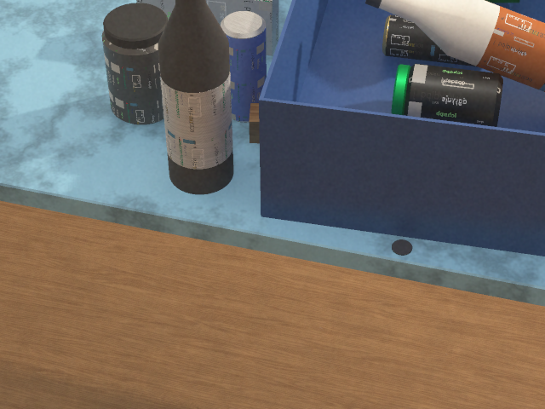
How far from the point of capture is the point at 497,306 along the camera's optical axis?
2.524 meters

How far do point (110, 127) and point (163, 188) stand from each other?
0.132 meters

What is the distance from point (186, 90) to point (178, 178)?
0.449 ft

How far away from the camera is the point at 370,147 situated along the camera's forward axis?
1.266m

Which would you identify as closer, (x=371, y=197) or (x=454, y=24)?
(x=371, y=197)

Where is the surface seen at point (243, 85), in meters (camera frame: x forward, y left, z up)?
(1.443, 0.035, 0.142)

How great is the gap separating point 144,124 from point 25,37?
25.2 centimetres

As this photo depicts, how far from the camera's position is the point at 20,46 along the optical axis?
5.259 feet

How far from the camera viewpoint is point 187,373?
2402 millimetres

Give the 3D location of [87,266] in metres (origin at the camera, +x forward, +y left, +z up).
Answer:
(2.612, 0.400, -0.133)

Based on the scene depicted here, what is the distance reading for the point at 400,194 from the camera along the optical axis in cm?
130.4

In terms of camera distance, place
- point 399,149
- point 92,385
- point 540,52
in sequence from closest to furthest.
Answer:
point 399,149 → point 540,52 → point 92,385

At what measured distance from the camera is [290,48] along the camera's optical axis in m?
1.392

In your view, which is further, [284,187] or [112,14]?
[112,14]

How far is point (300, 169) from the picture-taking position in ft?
4.293

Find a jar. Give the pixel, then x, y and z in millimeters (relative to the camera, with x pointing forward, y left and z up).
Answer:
(134, 61), at (1412, 161, 166)

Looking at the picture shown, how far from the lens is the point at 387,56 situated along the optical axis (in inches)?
62.11

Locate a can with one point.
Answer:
(245,60)

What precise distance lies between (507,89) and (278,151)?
0.380m
